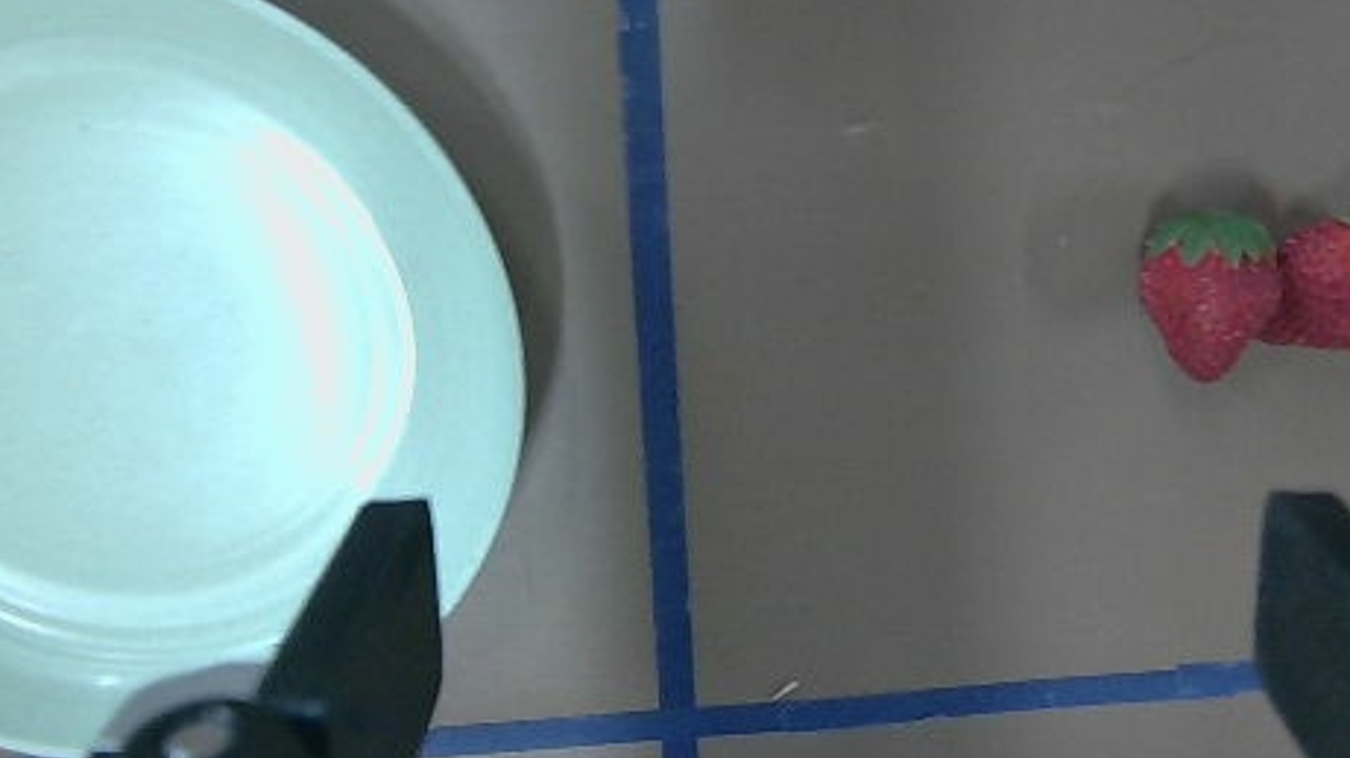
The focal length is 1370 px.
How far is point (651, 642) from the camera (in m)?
0.36
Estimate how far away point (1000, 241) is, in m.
0.34
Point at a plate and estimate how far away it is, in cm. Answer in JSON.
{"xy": [147, 291], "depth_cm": 32.3}
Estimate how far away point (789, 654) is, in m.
0.37
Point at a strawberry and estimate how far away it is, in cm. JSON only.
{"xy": [1207, 261], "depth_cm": 31.5}
